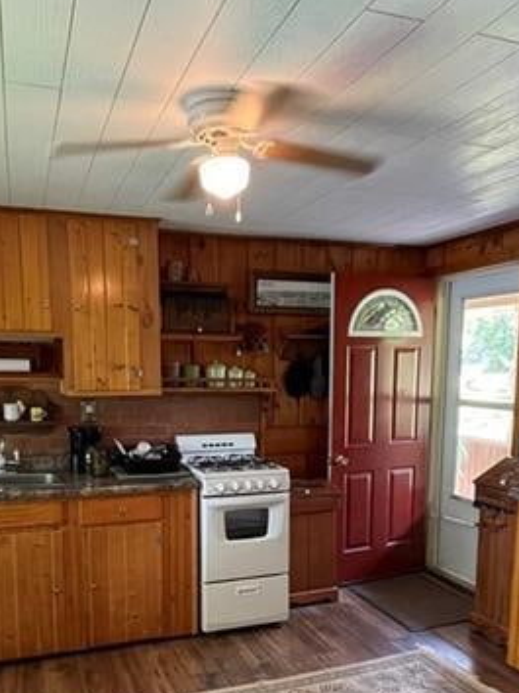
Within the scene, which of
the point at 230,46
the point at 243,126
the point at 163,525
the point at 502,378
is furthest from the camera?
the point at 502,378

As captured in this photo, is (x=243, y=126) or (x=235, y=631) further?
(x=235, y=631)

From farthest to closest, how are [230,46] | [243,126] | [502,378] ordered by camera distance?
[502,378] > [243,126] > [230,46]

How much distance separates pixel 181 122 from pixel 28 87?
1.72 feet

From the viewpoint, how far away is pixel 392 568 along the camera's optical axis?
4.58 metres

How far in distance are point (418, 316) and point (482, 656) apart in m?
2.36

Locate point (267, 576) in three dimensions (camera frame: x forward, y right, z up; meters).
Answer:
(3.60, 0.04, -1.40)

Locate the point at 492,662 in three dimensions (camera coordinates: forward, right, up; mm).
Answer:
(3169, 1253, -1709)

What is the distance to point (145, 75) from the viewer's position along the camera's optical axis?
2.03 m

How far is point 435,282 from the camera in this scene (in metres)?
4.81

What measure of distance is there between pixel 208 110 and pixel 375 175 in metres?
1.06

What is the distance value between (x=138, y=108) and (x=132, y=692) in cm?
254

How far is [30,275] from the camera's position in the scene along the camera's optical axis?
3.67 m

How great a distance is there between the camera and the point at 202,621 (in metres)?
3.48

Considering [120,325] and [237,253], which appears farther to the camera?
[237,253]

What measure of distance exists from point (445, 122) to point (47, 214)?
7.39 feet

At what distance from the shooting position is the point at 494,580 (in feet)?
11.4

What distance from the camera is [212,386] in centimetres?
421

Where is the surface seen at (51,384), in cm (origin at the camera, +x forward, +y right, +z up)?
(398, -132, -27)

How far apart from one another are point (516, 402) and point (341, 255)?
1.65m

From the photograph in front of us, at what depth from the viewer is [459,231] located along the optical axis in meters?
4.38

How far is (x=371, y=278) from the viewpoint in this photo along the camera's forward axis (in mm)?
4497
